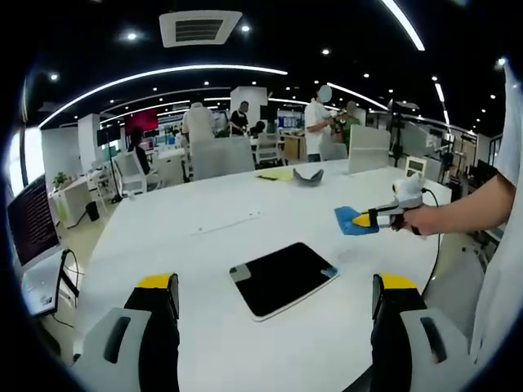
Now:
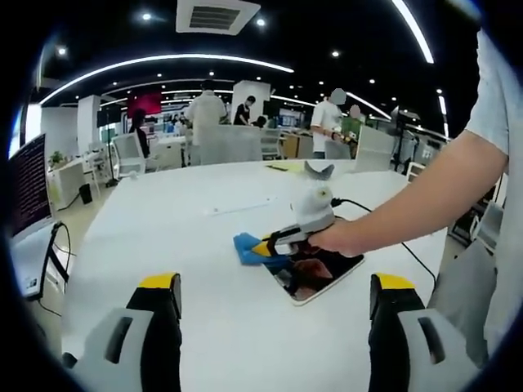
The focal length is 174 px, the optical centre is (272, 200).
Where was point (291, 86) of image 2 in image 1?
[287, 88]
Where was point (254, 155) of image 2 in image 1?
[246, 165]
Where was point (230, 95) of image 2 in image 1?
[228, 101]
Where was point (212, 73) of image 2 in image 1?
[206, 83]
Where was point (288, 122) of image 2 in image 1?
[289, 123]
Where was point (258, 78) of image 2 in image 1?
[254, 83]
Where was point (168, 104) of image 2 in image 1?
[168, 115]
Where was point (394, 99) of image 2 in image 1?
[391, 91]
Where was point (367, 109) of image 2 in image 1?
[365, 103]
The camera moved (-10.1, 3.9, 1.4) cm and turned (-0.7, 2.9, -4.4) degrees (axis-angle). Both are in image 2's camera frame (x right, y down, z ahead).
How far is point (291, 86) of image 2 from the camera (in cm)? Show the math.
Same point in image 1: (287, 88)
Lens distortion: too large to triangulate
Depth ~ 527.9 cm
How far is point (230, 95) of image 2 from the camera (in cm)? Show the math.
Same point in image 1: (228, 101)
Lens distortion: too large to triangulate
Depth ~ 570.8 cm
